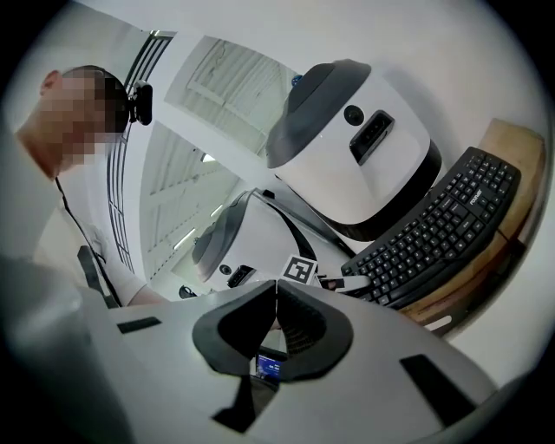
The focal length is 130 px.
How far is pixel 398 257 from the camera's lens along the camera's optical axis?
0.206 meters

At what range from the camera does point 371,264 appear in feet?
0.801

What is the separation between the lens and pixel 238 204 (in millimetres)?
511

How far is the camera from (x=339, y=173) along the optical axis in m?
0.332

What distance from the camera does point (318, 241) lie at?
2.088 ft

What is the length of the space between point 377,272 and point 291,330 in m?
0.241

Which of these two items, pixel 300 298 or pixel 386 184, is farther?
pixel 386 184

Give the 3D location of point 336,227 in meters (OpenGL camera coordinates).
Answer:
(0.209, -0.026, -0.458)

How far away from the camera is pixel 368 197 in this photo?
0.342 m

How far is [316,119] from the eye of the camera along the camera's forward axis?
0.279 m

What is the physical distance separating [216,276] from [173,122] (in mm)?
1376

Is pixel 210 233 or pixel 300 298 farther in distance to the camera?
pixel 210 233

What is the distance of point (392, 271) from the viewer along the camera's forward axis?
20.2 cm

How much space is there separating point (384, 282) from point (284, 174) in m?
0.395

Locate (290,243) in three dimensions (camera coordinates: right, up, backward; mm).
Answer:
(44, -96, -546)

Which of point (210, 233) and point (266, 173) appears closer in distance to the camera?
point (210, 233)

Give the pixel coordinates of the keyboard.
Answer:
[442,230]

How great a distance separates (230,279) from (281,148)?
0.496 m
